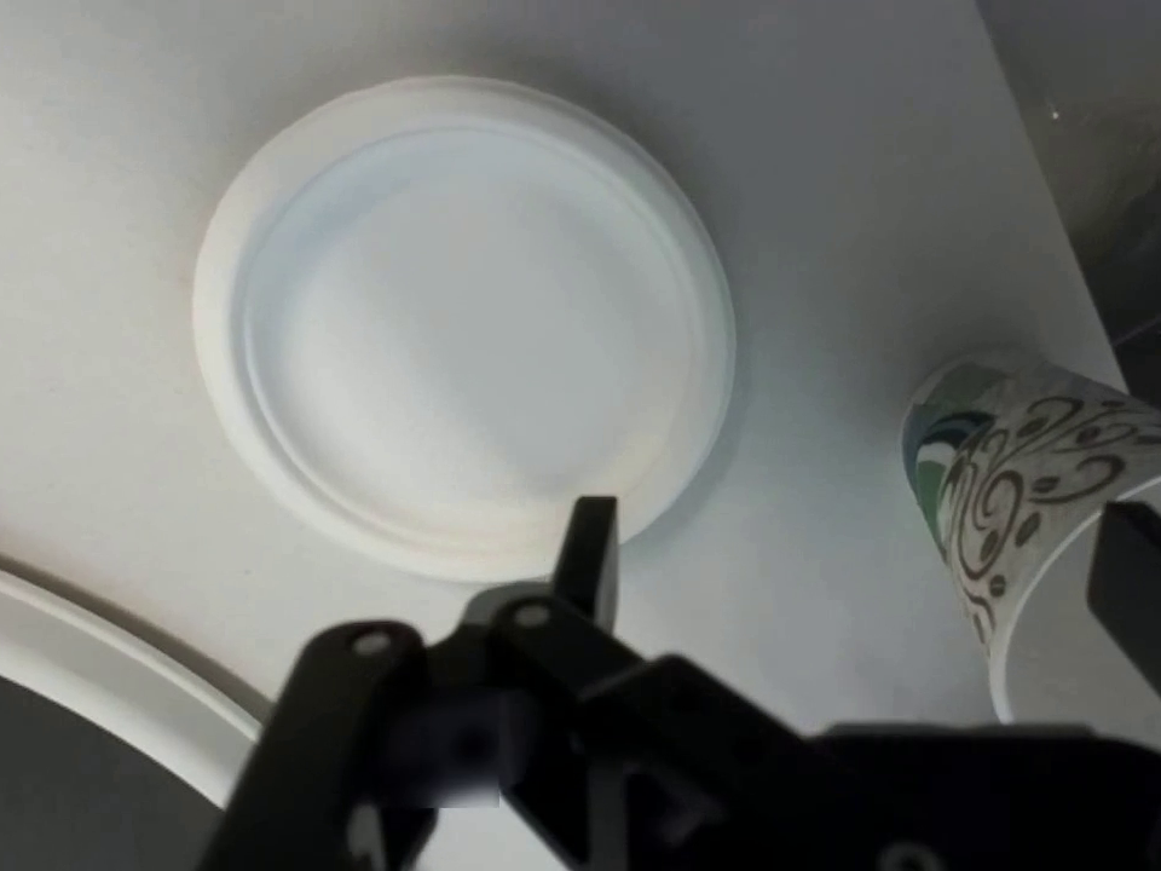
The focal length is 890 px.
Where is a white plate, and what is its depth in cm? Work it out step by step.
Location: (463, 318)
Opposite edges: (225, 427), (701, 226)
Span in the image = √((701 − 225)² + (427 − 226)²) = 517 px
True span ≈ 15.0 cm
Depth = focal length × true span / span in the image = 890 × 15.0 / 517 = 25.8 cm
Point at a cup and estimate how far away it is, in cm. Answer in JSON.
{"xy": [1033, 445], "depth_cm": 21.1}
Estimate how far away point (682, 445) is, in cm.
28.0
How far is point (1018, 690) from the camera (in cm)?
19.3
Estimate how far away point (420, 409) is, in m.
0.274
